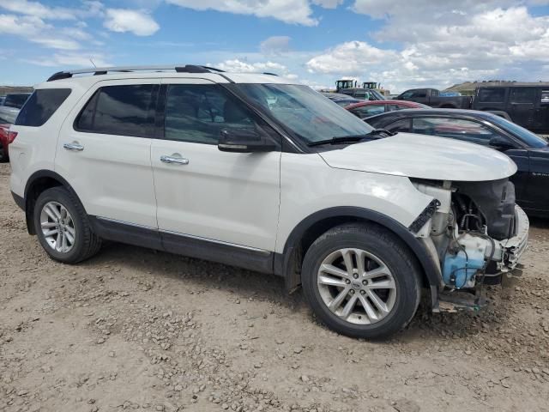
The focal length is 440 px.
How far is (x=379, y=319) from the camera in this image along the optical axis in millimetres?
3057

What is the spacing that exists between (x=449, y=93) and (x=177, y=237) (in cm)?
2293

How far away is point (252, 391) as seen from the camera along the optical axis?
2672 millimetres

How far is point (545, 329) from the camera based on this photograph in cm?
331

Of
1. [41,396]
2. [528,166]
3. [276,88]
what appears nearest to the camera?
[41,396]

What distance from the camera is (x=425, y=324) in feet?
11.2

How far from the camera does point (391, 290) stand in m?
2.99

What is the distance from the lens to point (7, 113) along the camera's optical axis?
461 inches

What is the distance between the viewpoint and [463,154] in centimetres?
330

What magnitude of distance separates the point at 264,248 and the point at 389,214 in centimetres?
100

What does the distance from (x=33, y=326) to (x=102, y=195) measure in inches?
49.5

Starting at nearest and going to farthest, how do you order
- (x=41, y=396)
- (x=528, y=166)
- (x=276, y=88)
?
(x=41, y=396), (x=276, y=88), (x=528, y=166)

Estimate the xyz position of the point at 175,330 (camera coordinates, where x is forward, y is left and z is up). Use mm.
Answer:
(3332, 745, -939)

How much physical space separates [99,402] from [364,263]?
1858 mm

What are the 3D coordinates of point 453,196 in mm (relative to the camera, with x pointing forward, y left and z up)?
(3160, -1276, 64)

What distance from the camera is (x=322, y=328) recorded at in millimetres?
3340

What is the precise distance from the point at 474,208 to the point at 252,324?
1867 mm

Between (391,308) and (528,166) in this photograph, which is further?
(528,166)

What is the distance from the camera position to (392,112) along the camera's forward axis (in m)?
6.54

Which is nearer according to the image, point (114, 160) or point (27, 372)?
point (27, 372)

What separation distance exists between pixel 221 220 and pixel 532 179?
12.9ft

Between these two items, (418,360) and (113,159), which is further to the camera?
(113,159)

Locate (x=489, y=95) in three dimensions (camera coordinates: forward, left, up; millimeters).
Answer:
(17172, -8331, 4273)
